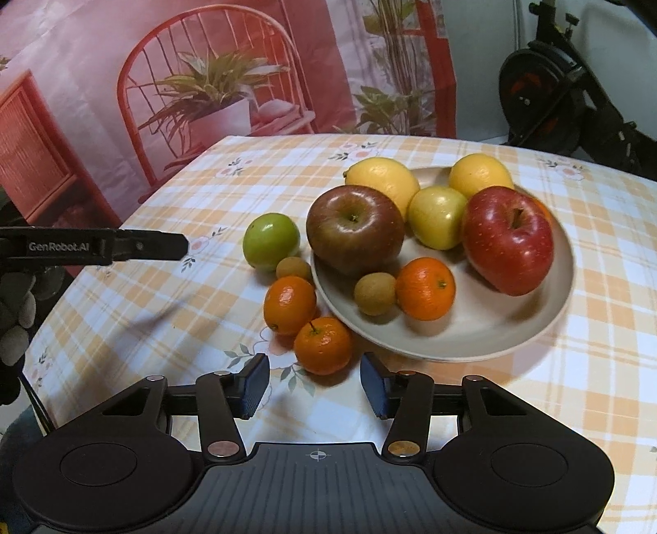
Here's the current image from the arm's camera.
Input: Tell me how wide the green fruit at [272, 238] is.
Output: 4.8 centimeters
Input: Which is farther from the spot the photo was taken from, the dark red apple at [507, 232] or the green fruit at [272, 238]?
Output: the green fruit
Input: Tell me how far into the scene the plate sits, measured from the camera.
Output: 17.0 centimeters
